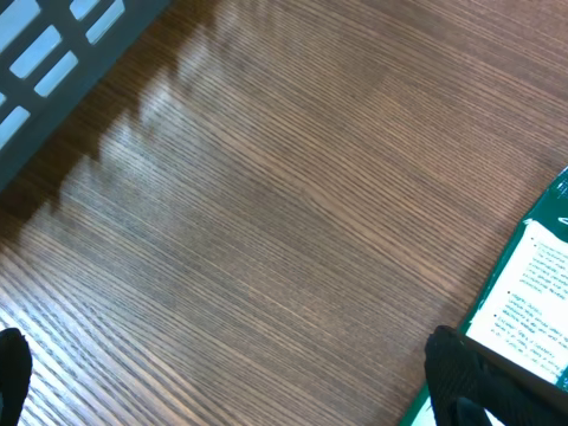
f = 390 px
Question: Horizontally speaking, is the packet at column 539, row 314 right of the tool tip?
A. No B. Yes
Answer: B. Yes

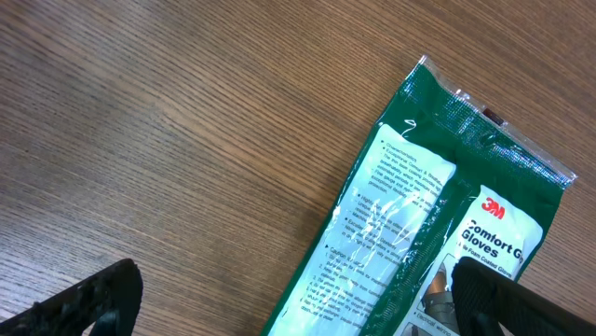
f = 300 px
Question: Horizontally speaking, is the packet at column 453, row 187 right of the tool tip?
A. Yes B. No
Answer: A. Yes

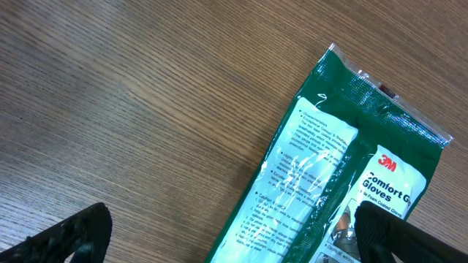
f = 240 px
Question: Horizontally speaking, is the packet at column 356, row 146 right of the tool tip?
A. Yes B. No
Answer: A. Yes

